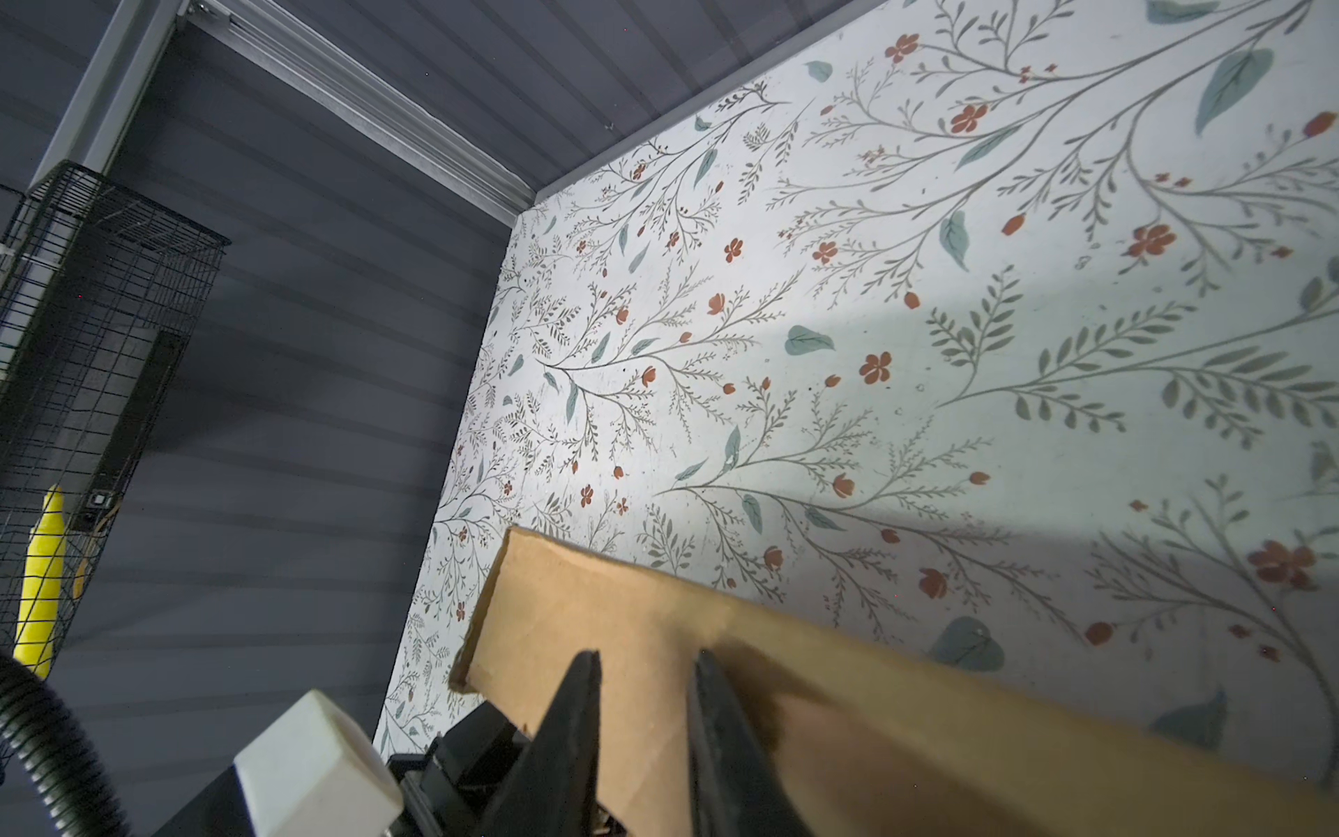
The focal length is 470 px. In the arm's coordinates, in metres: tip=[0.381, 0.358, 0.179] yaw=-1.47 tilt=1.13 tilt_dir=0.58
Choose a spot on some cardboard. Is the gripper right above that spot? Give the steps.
Cardboard: at (904, 748)
Spot straight below the gripper: (671, 674)
Error right in the image ≈ 0.044 m
Error up in the image ≈ -0.009 m
Image right, in the arm's axes = (cos(yaw), sin(yaw)) = (cos(-1.47), sin(-1.47)) = (0.101, -0.995)
Image up, in the arm's axes = (-sin(yaw), cos(yaw)) = (0.995, 0.101)
Move = error right × image right + error up × image up = 0.044 × (0.101, -0.995) + (-0.009) × (0.995, 0.101) = (-0.005, -0.045) m
New position = tip + move = (0.381, 0.358) + (-0.005, -0.045) = (0.376, 0.313) m
Distance to move = √((-0.005)² + (-0.045)²) = 0.045 m
Lined up (within 0.02 m)? 0.045 ≥ 0.02, so no
